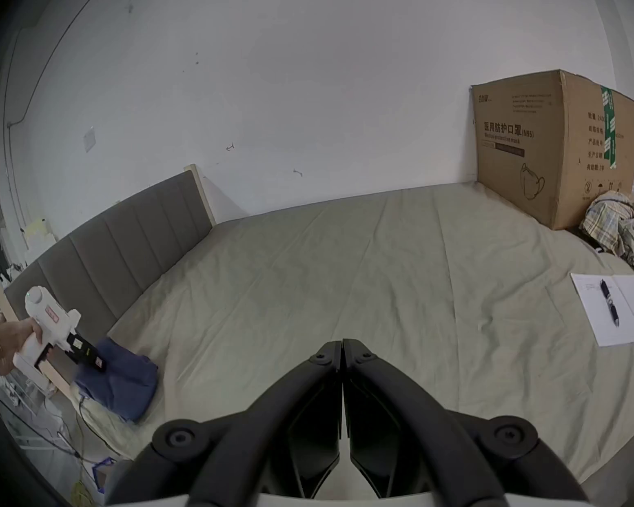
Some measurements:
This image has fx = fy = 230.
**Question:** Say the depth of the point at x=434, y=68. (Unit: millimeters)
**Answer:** 727

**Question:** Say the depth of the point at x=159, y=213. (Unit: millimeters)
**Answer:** 901

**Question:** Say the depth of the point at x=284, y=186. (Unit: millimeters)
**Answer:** 1162

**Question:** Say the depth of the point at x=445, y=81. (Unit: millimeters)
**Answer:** 748

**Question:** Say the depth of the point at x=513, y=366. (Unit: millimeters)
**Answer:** 233

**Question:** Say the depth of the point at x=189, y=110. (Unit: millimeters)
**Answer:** 1009

